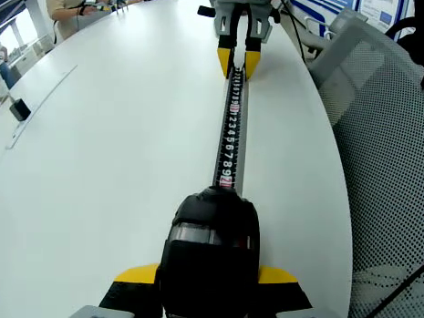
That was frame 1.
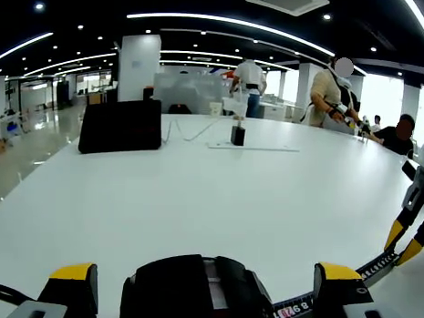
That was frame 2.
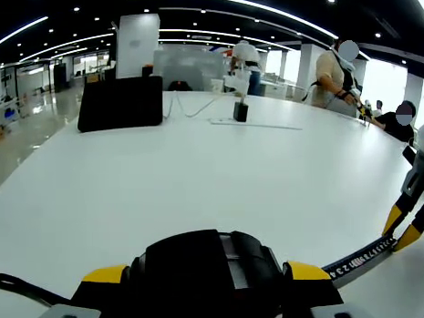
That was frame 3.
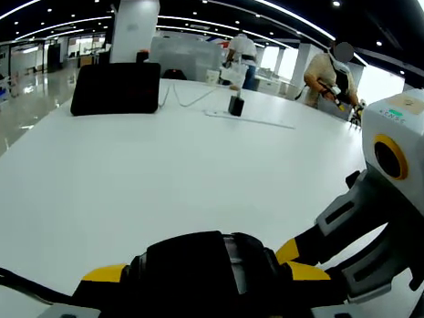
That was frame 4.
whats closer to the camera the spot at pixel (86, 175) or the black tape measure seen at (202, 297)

the black tape measure seen at (202, 297)

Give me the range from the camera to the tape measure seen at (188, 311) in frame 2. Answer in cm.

about 5.8 centimeters

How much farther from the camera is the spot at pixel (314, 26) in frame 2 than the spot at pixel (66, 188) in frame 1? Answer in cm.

289.5 centimeters

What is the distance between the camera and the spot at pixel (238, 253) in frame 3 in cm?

about 7.4 centimeters

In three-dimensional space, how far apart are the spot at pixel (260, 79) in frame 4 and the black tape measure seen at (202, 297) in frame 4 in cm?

about 375.2 centimeters

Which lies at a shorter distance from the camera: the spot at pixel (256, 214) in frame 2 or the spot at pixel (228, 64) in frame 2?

the spot at pixel (256, 214) in frame 2

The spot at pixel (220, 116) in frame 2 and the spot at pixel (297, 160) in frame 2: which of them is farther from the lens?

the spot at pixel (220, 116) in frame 2

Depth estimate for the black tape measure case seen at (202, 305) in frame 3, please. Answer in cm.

about 5.6 centimeters

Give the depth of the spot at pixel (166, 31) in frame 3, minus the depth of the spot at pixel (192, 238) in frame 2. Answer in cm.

501.5 centimeters

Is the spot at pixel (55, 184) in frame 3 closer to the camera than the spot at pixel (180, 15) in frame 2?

yes

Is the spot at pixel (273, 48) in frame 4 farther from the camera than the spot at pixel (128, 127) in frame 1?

yes

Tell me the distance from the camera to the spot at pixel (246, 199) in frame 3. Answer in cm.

about 24.8 centimeters

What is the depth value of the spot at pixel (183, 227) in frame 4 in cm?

about 19.1 centimeters

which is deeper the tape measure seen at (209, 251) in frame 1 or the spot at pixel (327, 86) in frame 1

the spot at pixel (327, 86) in frame 1

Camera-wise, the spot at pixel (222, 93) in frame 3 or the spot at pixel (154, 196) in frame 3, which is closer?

the spot at pixel (154, 196) in frame 3

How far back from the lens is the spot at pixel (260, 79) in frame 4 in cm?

about 335.2 centimeters

